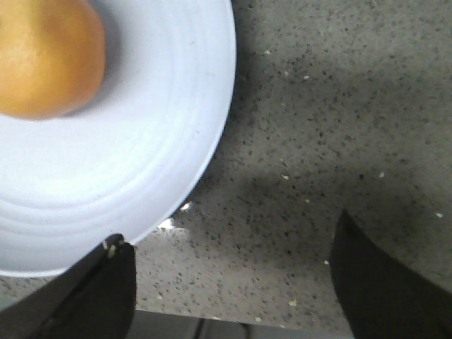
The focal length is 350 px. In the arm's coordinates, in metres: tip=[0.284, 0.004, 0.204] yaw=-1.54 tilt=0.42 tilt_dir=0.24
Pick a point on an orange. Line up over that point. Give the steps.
Orange: at (52, 39)
Going straight down, the gripper lands at: (245, 222)
Gap right in the image ~ -0.080 m
Gap up in the image ~ 0.091 m
Image right, in the arm's axes = (cos(yaw), sin(yaw)) = (cos(-1.54), sin(-1.54)) = (0.031, -1.000)
Image up, in the arm's axes = (-sin(yaw), cos(yaw)) = (1.000, 0.031)
Move = gap right * image right + gap up * image up = -0.080 * (0.031, -1.000) + 0.091 * (1.000, 0.031) = (0.089, 0.083) m
Goal = tip + move = (0.284, 0.004) + (0.089, 0.083) = (0.373, 0.087) m
Length of the move = sqrt(0.089**2 + 0.083**2) = 0.122 m
Lined up to begin with (within 0.02 m)? 0.122 >= 0.02, so no
